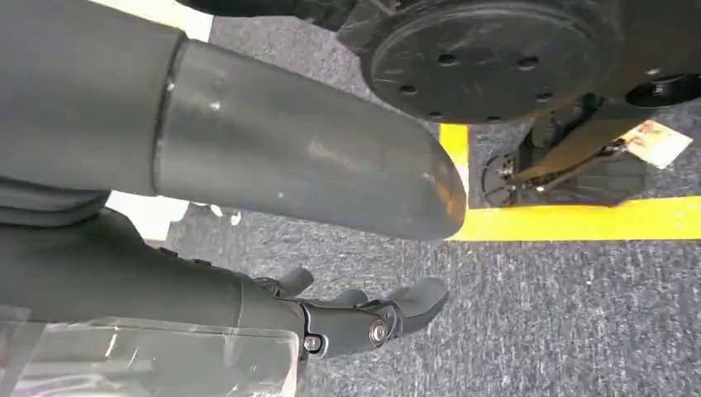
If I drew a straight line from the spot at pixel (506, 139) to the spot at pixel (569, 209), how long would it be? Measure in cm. I get 17.2 centimetres.
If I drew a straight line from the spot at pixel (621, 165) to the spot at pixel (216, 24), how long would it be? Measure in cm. I get 147.1 centimetres.
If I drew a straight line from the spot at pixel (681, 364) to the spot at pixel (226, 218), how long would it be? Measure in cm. I get 109.6 centimetres.
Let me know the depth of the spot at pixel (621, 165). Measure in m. 0.544 metres.
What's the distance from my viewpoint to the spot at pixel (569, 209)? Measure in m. Somewhere near 0.595 metres.
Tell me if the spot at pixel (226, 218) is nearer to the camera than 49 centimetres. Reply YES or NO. NO
